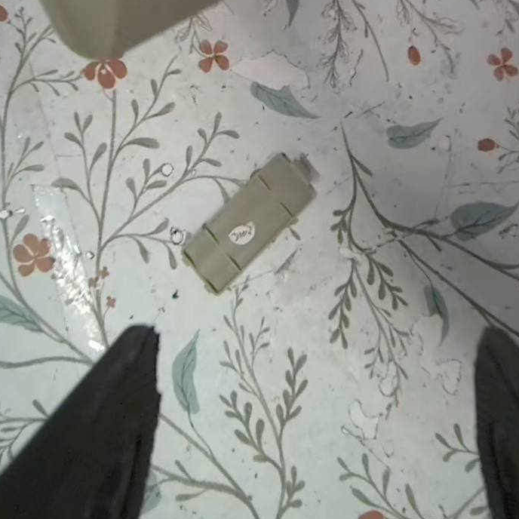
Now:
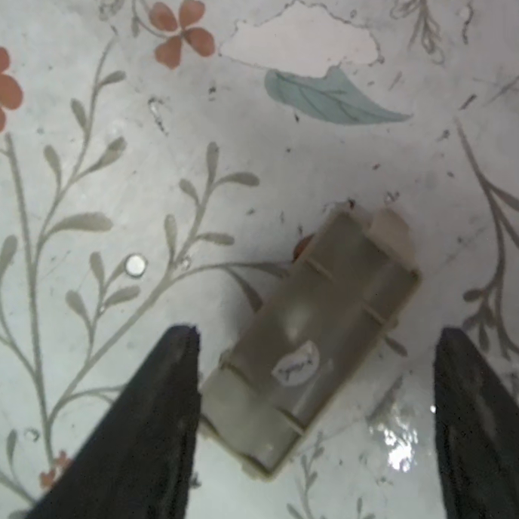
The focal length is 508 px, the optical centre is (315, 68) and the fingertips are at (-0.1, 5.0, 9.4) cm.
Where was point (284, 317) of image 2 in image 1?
[240, 207]
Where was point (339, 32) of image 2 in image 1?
[291, 69]
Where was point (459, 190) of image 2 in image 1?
[338, 157]
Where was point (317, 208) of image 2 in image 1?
[266, 155]
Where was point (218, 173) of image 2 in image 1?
[219, 129]
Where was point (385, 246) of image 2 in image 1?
[297, 178]
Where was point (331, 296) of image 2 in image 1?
[266, 199]
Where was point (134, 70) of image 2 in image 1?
[186, 70]
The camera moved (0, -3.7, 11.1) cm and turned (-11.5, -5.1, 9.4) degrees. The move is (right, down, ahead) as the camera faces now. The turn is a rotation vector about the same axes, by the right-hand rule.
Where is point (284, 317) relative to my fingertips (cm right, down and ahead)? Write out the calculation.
In image 1: (240, 207)
Lens distortion: small
Corrected for the turn = (240, 207) rotated by (11.5, 5.1, -9.4) degrees = (302, 108)
Disparity in y = 108 - 317 = -209 px
Pixels from centre = 108 - 68 = 40 px
Depth = (focal length * move down - pixels from centre * move ahead) / disparity = (508 * (-3.7) - 40 * 11.1) / (-209) = (-1879.6 - 444) / (-209) = -2323.6 / (-209) = 11.1 cm
Right of the camera: about -0.7 cm
Down from the camera: about 5.1 cm
Offset = (right, down, depth) - fingertips = (-0.7, 5.1, 11.1) - (-0.1, 5.0, 9.4) = (-0.6, 0.1, 1.7) cm
Between the fingers? maybe
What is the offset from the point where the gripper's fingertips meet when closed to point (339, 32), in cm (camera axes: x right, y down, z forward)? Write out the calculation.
In image 1: (291, 69)
Lens distortion: small
Corrected for the turn = (291, 69) rotated by (11.5, 5.1, -9.4) degrees = (328, -34)
Disparity in y = -34 - 32 = -66 px
Pixels from centre = -34 - 68 = -102 px
Depth = (focal length * move down - pixels from centre * move ahead) / disparity = (508 * (-3.7) - (-102) * 11.1) / (-66) = (-1879.6 - (-1132.2)) / (-66) = -747.4 / (-66) = 11.3 cm
Right of the camera = (x - centre x) * depth / focal length = (339 - 315) * 11.3 / 508 = 0.5 cm
Down from the camera = (y - centre y) * depth / focal length = (32 - 68) * 11.3 / 508 = -0.8 cm
Offset = (right, down, depth) - fingertips = (0.5, -0.8, 11.3) - (-0.1, 5.0, 9.4) = (0.6, -5.8, 1.9) cm
Between the fingers? no
